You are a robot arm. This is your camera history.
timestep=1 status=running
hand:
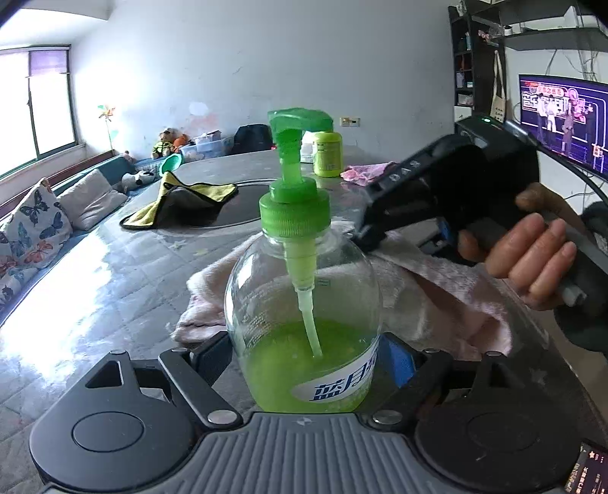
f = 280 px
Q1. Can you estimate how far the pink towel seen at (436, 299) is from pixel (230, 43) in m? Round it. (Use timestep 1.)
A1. 2.69

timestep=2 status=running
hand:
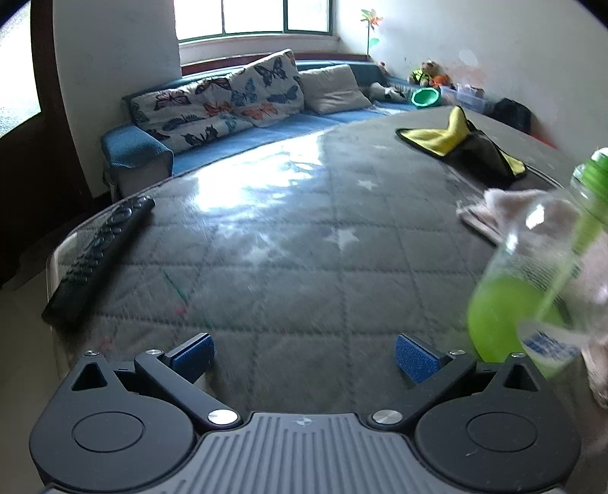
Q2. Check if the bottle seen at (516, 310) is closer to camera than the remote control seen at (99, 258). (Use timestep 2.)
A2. yes

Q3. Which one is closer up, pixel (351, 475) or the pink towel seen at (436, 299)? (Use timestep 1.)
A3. pixel (351, 475)

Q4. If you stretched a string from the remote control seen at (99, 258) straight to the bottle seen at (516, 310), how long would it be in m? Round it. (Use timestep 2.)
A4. 0.30

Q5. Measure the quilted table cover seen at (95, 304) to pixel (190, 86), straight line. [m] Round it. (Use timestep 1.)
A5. 2.57

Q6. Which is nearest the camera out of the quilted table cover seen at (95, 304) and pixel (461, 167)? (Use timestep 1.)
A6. pixel (461, 167)

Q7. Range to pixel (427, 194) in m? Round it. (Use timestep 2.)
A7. 0.30

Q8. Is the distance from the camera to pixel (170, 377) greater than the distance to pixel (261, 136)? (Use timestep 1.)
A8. no

